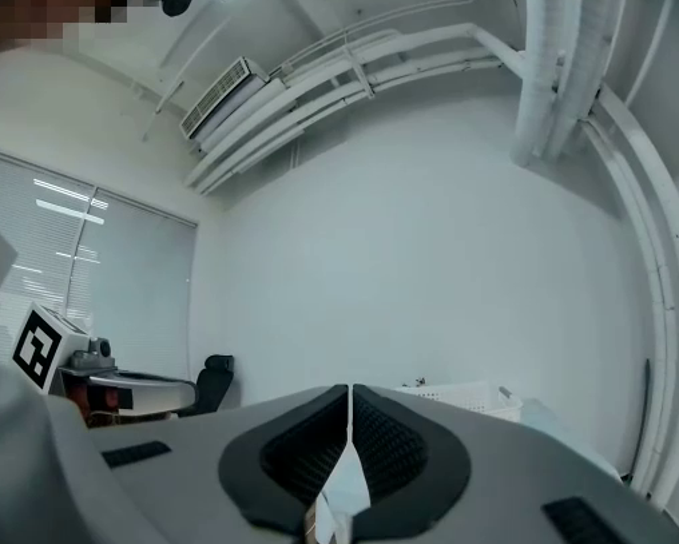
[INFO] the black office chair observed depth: 1.48 meters
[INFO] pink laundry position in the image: pink laundry not visible
